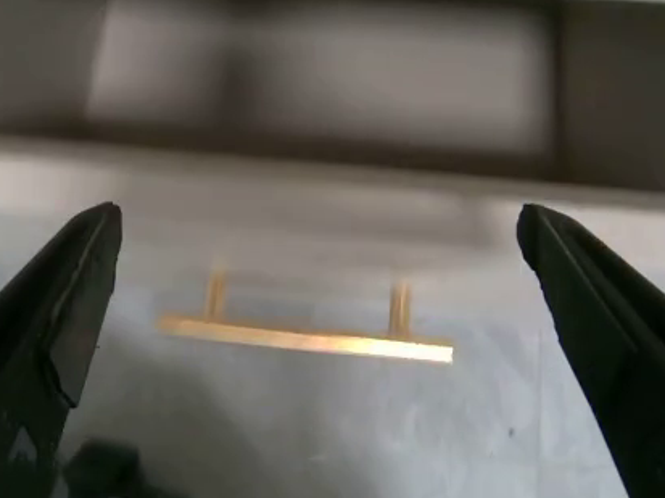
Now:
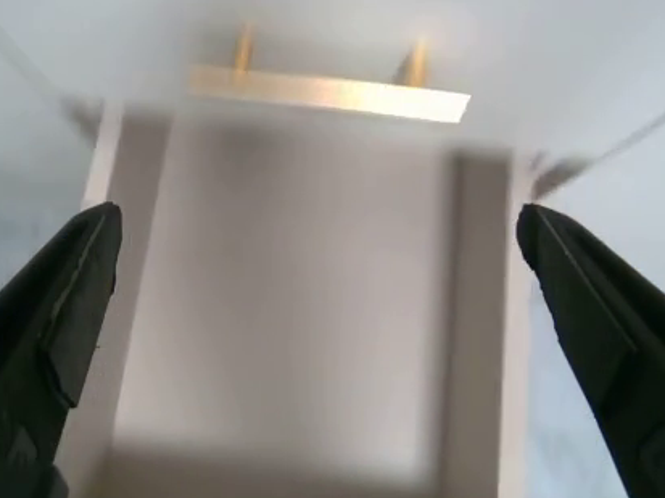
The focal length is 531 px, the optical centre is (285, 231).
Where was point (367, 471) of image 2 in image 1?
out of view
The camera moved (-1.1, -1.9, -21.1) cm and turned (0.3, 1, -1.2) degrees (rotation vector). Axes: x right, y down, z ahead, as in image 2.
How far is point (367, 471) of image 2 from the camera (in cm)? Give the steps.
Same point in image 1: out of view, so can't triangulate
Estimated depth ≈ 51.7 cm
